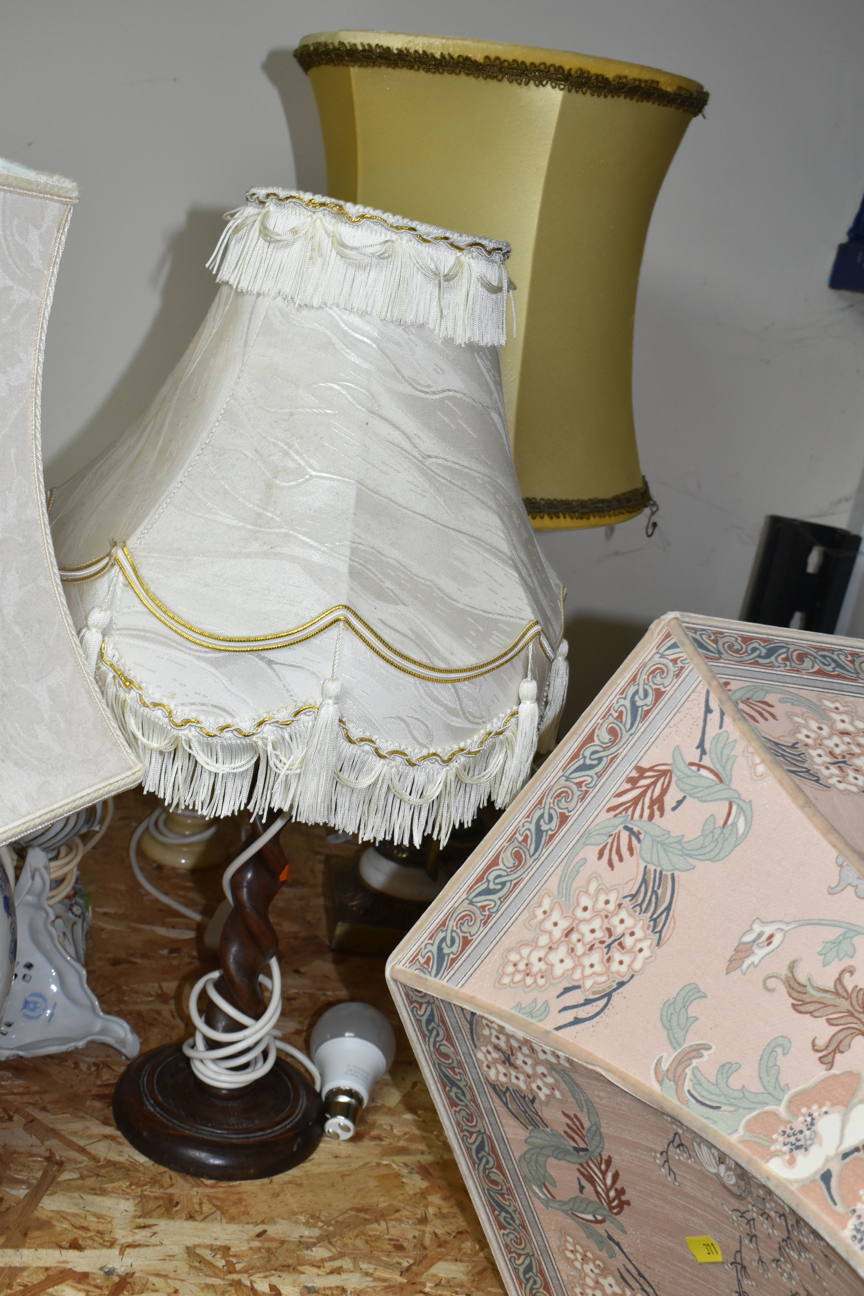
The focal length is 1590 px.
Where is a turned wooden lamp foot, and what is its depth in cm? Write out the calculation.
Location: (206, 1107)
Edge pixels: (206, 1177), (271, 817)
Size in the image = √((271 − 206)² + (1177 − 817)²) = 366 px
True size ≈ 25.2 cm
Depth = focal length × true size ÷ size in the image = 1590 × 25.2 ÷ 366 = 109.5 cm
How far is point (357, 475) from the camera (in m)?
0.979
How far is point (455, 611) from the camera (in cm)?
99.8
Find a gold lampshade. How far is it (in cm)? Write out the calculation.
Location: (536, 198)
Edge pixels: (443, 39), (645, 505)
Size in the image = √((645 − 443)² + (505 − 39)²) = 508 px
True size ≈ 39.2 cm
Depth = focal length × true size ÷ size in the image = 1590 × 39.2 ÷ 508 = 122.7 cm
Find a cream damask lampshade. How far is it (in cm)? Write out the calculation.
Location: (325, 535)
Edge pixels: (320, 820), (331, 204)
Size in the image = √((331 − 320)² + (820 − 204)²) = 616 px
True size ≈ 37.9 cm
Depth = focal length × true size ÷ size in the image = 1590 × 37.9 ÷ 616 = 97.8 cm
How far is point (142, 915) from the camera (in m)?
1.338
